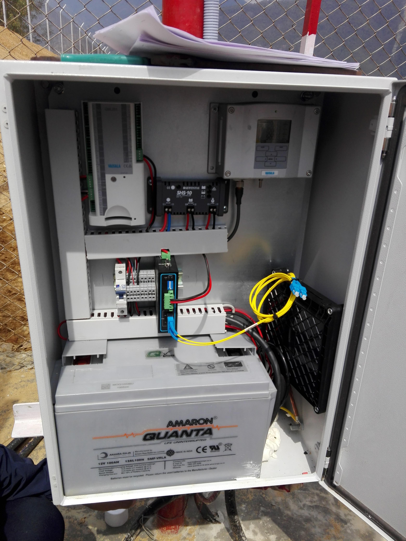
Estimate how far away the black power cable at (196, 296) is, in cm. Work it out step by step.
Endpoints: (205, 254), (171, 303)
Physical span ≈ 10.9 cm
Apparent span = sqrt((205 - 171)^2 + (303 - 254)^2) = 60 px
Focal length ≈ 420 px
Distance from the camera = focal length * physical span / apparent span = 420 * 10.9 / 60 = 76.3 cm
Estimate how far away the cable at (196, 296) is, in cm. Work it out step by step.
Endpoints: (205, 254), (171, 303)
Physical span ≈ 10.9 cm
Apparent span = sqrt((205 - 171)^2 + (303 - 254)^2) = 60 px
Distance from the camera = focal length * physical span / apparent span = 420 * 10.9 / 60 = 76.3 cm
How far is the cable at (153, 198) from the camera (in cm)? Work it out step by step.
Endpoints: (145, 155), (148, 231)
Physical span ≈ 13.4 cm
Apparent span = sqrt((148 - 145)^2 + (231 - 155)^2) = 76 px
Distance from the camera = focal length * physical span / apparent span = 420 * 13.4 / 76 = 74.1 cm
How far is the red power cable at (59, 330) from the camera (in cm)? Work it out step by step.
Endpoints: (64, 319), (65, 340)
Physical span ≈ 4.1 cm
Apparent span = sqrt((65 - 64)^2 + (340 - 319)^2) = 21 px
Distance from the camera = focal length * physical span / apparent span = 420 * 4.1 / 21 = 82.0 cm
